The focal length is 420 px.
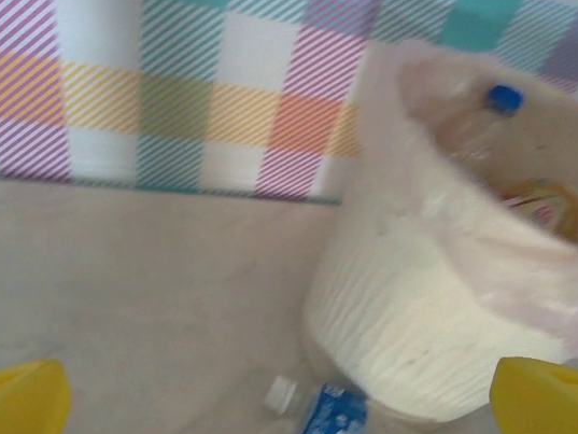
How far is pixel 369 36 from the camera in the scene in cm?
51.5

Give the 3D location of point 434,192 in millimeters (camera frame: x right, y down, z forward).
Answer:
(85, -14, 251)

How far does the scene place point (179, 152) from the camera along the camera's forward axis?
1.900 feet

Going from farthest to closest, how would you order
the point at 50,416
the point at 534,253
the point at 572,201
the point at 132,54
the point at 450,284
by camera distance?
the point at 132,54 → the point at 572,201 → the point at 450,284 → the point at 534,253 → the point at 50,416

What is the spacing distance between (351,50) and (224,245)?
0.29 m

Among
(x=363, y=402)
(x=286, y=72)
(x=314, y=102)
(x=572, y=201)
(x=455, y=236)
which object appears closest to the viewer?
(x=455, y=236)

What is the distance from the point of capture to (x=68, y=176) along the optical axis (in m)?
0.57

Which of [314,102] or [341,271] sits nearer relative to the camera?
[341,271]

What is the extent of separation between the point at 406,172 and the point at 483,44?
1.286 feet

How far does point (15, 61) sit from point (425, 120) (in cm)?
44.5

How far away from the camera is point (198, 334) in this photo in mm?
457

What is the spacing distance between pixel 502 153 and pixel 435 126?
0.284 feet

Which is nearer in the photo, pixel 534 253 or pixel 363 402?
pixel 534 253

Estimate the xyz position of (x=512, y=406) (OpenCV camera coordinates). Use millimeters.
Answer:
(46, 39, 87)

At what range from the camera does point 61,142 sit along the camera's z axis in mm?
534

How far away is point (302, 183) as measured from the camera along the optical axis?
0.66 m

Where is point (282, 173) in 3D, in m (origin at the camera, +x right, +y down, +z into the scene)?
(-0.010, -0.065, 0.642)

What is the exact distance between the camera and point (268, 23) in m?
0.48

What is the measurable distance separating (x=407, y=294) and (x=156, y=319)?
27.8 cm

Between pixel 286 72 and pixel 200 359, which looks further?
pixel 286 72

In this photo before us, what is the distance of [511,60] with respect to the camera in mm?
577

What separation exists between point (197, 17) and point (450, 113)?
0.947ft

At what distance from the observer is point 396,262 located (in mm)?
309
